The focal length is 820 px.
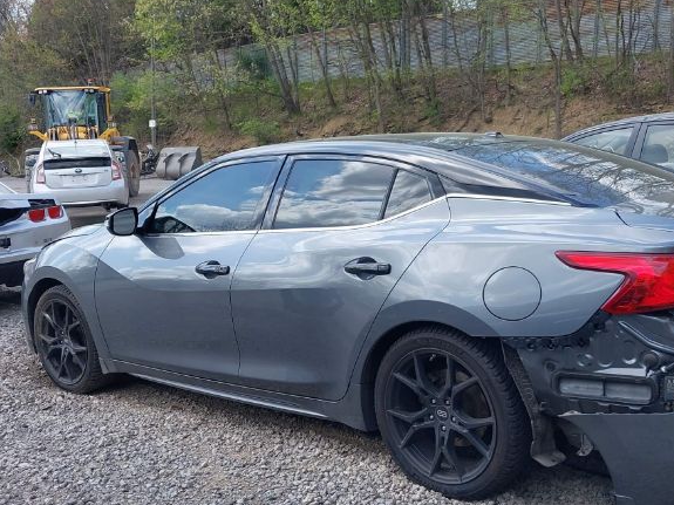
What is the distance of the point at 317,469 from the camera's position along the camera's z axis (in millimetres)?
4031

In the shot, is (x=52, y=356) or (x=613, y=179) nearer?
(x=613, y=179)

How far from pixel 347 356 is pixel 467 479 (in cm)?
76

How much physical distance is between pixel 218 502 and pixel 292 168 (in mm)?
1685

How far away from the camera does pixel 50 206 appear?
8615mm

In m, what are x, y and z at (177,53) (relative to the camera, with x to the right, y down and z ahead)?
(-6.47, -8.12, 33.97)

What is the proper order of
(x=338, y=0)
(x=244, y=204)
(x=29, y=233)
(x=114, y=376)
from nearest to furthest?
(x=244, y=204) → (x=114, y=376) → (x=29, y=233) → (x=338, y=0)

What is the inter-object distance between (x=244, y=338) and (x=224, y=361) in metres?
0.24

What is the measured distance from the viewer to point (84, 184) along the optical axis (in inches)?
625

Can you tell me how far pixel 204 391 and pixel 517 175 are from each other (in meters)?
2.14

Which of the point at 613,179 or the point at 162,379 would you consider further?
the point at 162,379

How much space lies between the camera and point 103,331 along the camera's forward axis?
510 cm

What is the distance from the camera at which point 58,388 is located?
5.54 m

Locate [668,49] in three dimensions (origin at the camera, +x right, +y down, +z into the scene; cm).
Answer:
(821, -503, 1975)

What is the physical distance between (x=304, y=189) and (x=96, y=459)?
5.74 feet

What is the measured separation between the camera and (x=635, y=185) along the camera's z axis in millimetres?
3610

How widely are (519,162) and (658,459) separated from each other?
1.48m

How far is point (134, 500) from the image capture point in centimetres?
384

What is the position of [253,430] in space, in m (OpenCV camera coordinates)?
(-0.46, 0.98, 4.59)

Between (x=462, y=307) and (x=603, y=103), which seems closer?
(x=462, y=307)

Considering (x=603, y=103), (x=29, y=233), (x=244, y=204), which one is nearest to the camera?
(x=244, y=204)

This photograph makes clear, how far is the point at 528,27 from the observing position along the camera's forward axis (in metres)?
21.5

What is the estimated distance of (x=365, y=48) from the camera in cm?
2601
